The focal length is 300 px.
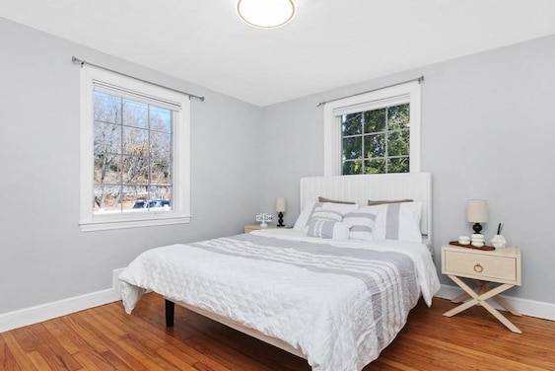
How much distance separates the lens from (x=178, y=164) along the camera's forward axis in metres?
3.73

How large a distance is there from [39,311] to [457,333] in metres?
3.42

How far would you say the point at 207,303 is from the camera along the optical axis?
186cm

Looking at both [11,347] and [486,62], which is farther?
[486,62]

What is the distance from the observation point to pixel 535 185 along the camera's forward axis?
109 inches

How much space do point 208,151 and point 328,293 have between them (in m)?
3.00

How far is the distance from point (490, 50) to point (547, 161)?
3.79 ft

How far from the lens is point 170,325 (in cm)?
245

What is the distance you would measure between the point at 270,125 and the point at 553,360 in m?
3.91

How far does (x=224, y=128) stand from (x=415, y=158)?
8.12 ft

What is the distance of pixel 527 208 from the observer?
2.79 m

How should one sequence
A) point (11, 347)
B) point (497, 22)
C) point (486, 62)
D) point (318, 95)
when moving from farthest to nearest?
point (318, 95)
point (486, 62)
point (497, 22)
point (11, 347)

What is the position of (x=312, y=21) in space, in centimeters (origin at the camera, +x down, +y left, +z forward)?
(-133, -29, 249)

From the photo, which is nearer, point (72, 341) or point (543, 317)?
point (72, 341)

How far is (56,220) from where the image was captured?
105 inches

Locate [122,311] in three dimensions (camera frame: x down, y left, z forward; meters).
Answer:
(1.16, 1.43, 2.75)

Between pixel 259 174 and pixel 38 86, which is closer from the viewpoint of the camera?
pixel 38 86

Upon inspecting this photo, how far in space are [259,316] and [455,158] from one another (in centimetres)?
265

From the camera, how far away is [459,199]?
3.13 meters

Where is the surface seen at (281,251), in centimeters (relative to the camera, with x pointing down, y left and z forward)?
(52, -3, 242)

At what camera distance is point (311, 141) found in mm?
4266

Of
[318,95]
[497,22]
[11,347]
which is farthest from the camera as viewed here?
[318,95]

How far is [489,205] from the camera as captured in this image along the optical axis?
9.73 ft
